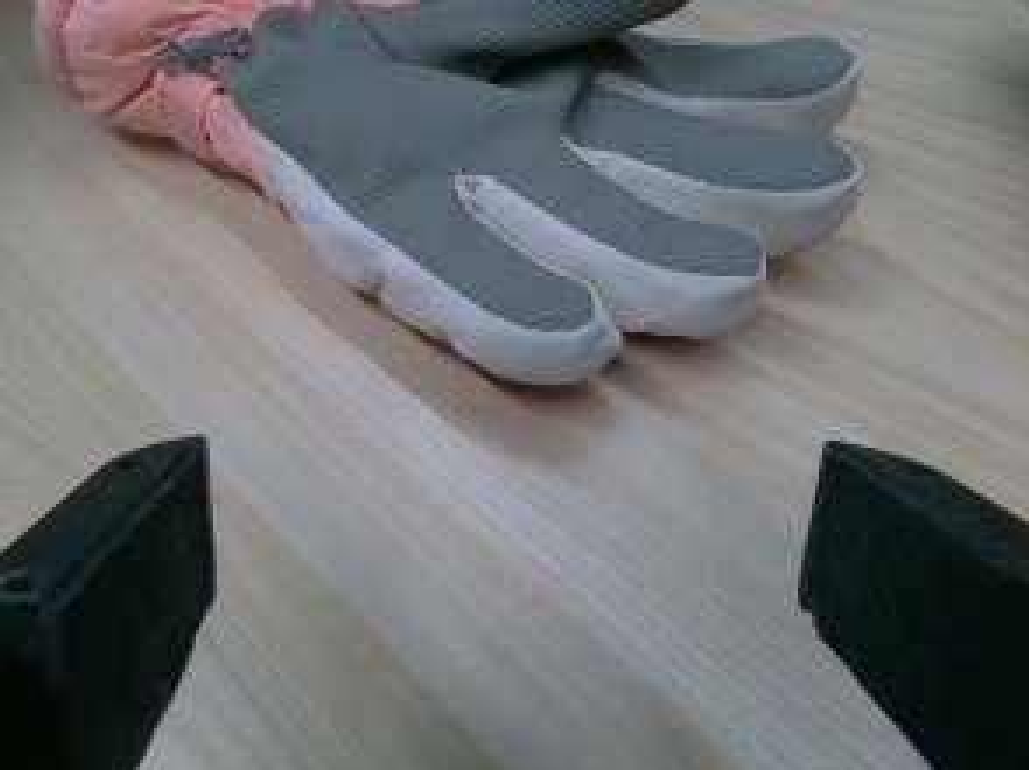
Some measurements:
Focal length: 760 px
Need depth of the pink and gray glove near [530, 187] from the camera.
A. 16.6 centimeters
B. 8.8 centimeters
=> A
